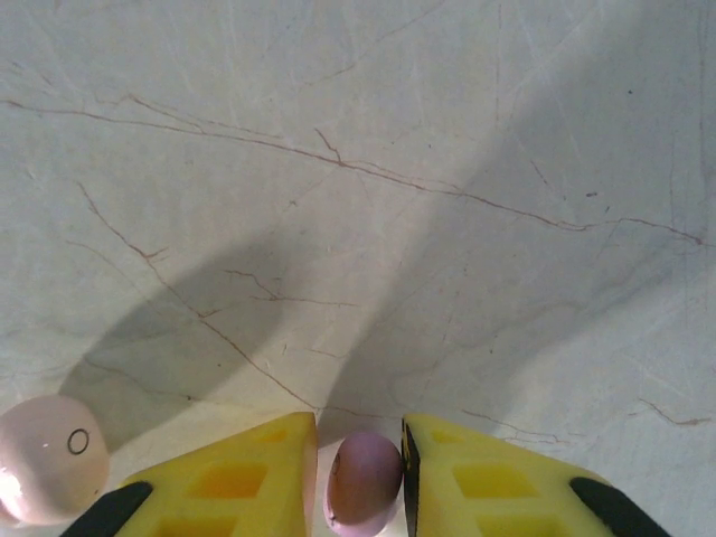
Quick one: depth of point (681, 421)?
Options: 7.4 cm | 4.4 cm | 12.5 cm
12.5 cm
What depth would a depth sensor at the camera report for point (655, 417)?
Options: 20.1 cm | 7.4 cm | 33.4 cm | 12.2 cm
12.2 cm
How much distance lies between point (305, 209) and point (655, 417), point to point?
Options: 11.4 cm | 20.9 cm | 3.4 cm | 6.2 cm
11.4 cm
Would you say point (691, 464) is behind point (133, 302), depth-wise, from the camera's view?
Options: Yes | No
Yes
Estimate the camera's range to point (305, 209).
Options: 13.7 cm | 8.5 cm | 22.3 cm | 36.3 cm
8.5 cm
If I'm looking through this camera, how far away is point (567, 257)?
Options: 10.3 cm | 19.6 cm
10.3 cm
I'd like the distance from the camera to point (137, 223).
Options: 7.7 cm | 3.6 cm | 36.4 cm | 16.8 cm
7.7 cm
